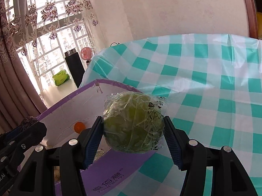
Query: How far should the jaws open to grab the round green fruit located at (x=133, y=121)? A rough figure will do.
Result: 0.05 meters
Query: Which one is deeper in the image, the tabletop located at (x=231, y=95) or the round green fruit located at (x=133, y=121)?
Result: the tabletop
